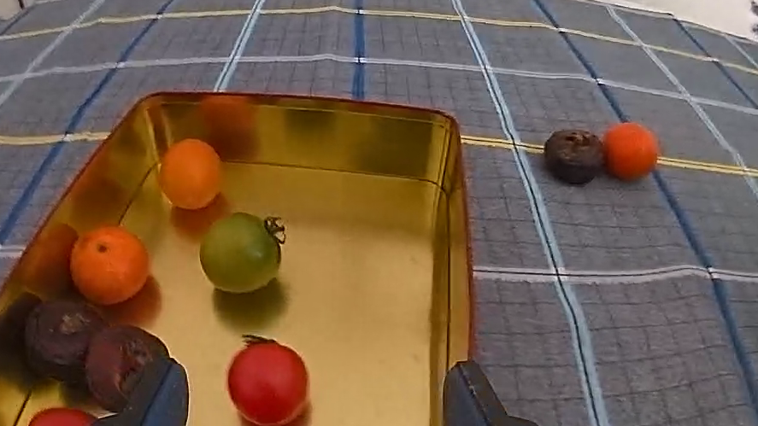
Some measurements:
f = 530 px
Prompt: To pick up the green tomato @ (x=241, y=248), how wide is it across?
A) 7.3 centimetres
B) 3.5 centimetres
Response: B

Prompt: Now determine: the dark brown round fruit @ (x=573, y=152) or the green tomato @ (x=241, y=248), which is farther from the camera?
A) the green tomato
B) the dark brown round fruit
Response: B

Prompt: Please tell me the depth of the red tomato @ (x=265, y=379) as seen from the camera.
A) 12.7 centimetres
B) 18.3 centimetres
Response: B

